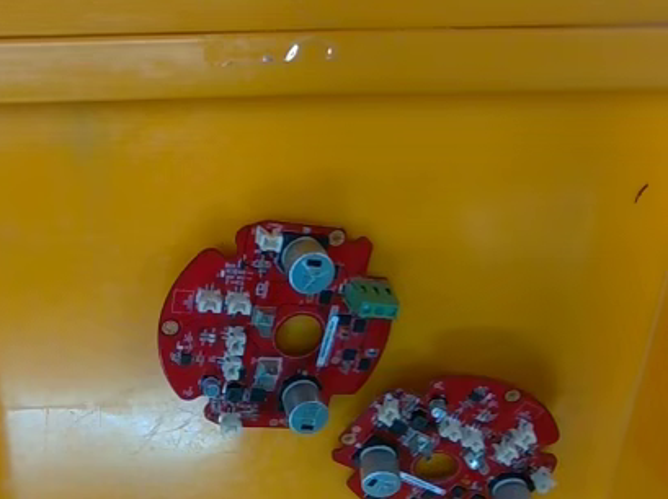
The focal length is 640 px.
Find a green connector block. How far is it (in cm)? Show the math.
Position in the image: (365, 297)
Edges: (345, 296), (397, 300)
Apparent span = √((397 - 345)² + (300 - 296)²) = 52 px
Actual span ≈ 1.9 cm
Depth = focal length × actual span / apparent span = 640 × 1.9 / 52 = 23.4 cm
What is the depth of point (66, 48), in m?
0.152
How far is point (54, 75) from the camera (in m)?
0.155
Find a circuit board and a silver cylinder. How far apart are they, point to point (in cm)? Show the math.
Circuit board: at (219, 330), depth ≈ 24.2 cm
Silver cylinder: at (301, 403), depth ≈ 24.6 cm
Offset across the image ≈ 4.2 cm
Depth offset = 24.6 - 24.2 = 0.4 cm
Distance = √(offset across the image² + depth offset²) = √(4.2² + 0.4²) = 4.2 cm
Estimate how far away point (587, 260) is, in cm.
24.9
